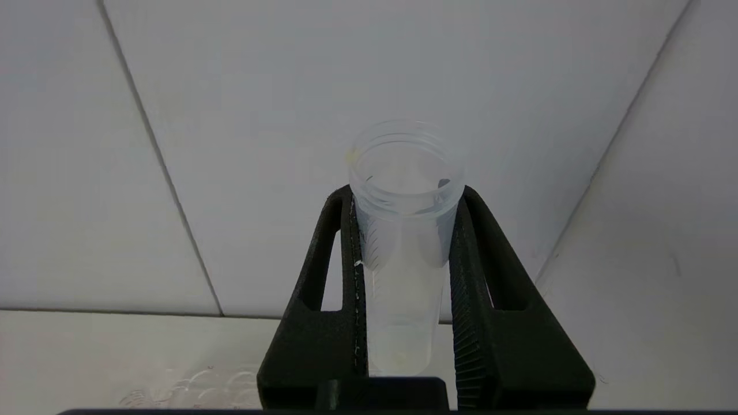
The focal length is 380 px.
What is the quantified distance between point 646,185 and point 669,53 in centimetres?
9.6

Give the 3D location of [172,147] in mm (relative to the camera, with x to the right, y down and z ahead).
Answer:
(-174, -57, 325)

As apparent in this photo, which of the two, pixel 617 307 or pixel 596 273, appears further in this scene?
pixel 596 273

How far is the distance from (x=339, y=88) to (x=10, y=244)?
1.336 feet

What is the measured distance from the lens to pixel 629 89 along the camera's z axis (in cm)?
29.4

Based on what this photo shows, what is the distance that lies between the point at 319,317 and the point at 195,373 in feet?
1.325

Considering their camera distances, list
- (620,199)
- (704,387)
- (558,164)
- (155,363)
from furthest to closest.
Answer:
(155,363)
(558,164)
(620,199)
(704,387)

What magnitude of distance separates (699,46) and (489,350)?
0.278 metres

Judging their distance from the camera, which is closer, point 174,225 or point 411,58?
point 411,58

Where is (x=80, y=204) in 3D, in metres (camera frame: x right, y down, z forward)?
(-0.289, -0.008, 0.369)

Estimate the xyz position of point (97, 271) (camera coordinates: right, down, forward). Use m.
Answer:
(-0.322, 0.069, 0.437)

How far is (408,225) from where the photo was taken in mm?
139

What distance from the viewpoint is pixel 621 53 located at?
27.5 centimetres

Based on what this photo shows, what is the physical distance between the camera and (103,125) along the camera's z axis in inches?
12.24

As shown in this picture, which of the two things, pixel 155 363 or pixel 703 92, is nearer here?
pixel 703 92

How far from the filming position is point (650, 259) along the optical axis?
28.6 centimetres

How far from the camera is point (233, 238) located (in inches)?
15.81

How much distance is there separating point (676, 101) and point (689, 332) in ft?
0.527

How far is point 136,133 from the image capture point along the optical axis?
1.037 ft

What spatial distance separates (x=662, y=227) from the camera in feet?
0.902

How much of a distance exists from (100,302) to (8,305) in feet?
0.399

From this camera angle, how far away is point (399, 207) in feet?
0.447

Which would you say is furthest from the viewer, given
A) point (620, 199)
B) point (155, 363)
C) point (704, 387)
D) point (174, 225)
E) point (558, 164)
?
point (155, 363)
